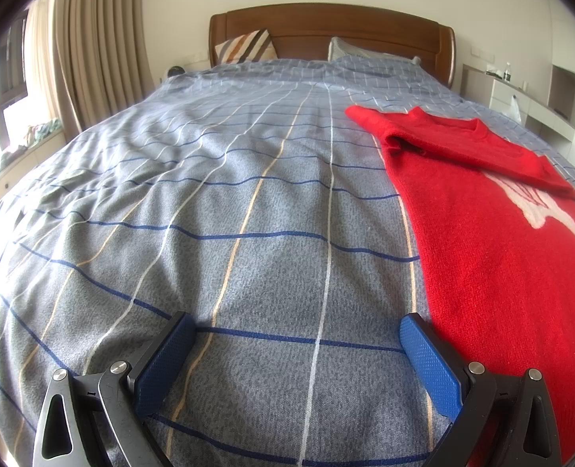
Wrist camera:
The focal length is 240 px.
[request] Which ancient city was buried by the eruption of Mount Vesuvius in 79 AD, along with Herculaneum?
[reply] Pompeii.
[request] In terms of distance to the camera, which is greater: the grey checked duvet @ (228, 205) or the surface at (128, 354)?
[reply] the grey checked duvet @ (228, 205)
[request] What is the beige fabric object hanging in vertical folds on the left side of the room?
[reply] It is a curtain.
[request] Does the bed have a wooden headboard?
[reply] Yes, it does.
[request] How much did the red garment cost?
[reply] The photo cannot show its price.
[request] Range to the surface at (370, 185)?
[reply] 16.8 cm
